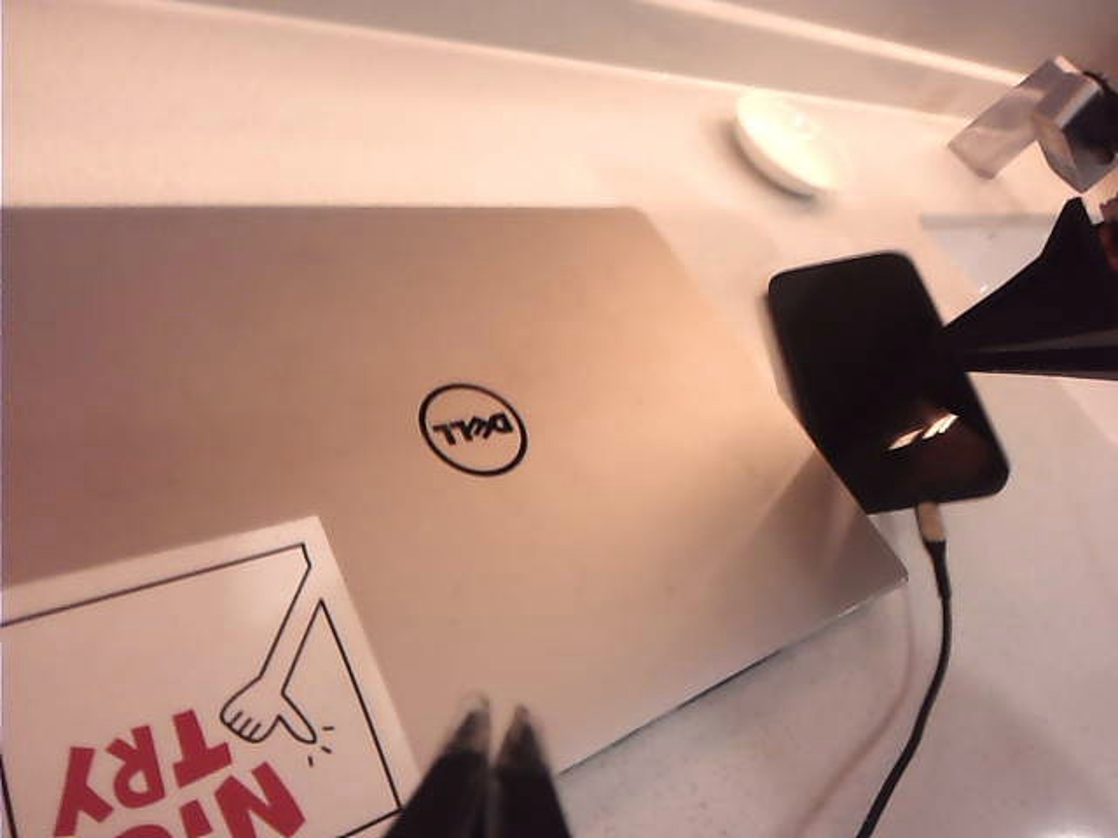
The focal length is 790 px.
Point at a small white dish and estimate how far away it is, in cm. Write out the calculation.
Position in the image: (781, 140)
Opposite edges: (736, 110), (843, 186)
Size in pixels = sqrt((843 - 736)^2 + (186 - 110)^2) = 131 px
Physical size ≈ 9.5 cm
Distance from the camera = focal length * physical size / size in pixels = 790 * 9.5 / 131 = 57.3 cm
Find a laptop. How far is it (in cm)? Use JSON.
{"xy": [580, 514], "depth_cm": 27.9}
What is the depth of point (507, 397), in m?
0.297
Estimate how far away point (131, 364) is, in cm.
23.8
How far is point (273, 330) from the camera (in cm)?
26.8
